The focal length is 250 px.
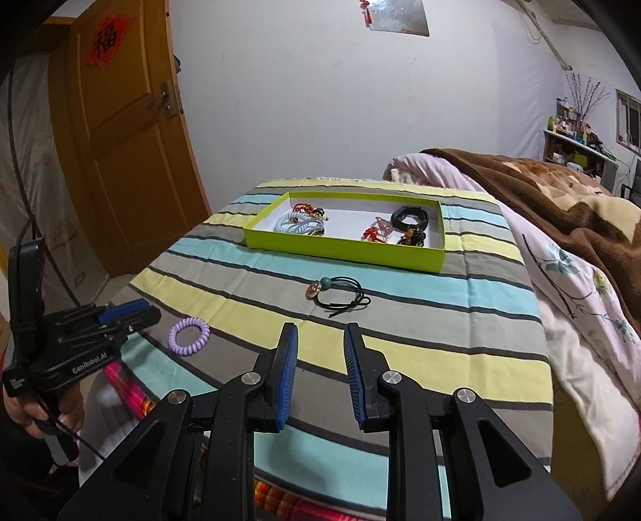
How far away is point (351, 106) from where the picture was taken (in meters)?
1.17

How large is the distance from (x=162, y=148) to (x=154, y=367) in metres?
1.10

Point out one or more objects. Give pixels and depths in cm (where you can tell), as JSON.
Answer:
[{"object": "lime green tray", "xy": [341, 252], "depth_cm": 30.4}, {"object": "bead", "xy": [339, 294], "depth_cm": 26.7}, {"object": "brown blanket", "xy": [559, 212]}, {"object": "wooden door", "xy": [128, 152], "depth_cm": 86.0}]

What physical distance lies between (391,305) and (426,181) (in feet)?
1.88

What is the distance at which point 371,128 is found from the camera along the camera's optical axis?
49.44 inches

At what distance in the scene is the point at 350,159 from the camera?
1.36 meters

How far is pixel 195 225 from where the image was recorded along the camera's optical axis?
44.91 inches

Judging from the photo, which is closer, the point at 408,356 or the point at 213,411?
the point at 213,411

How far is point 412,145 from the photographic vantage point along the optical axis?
1.32 metres

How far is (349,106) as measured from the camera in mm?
1164

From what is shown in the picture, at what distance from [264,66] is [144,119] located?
0.69 metres

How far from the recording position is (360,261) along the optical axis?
0.31 meters

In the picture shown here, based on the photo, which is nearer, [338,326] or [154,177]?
[338,326]

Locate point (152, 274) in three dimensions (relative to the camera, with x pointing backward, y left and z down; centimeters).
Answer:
(-34.8, 28.2, 0.9)

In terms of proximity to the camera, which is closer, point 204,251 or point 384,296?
point 384,296

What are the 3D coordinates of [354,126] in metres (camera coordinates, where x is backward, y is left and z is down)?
(-1.241, -0.204, -0.822)

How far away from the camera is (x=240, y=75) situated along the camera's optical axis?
990 millimetres

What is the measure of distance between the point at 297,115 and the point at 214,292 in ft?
4.10
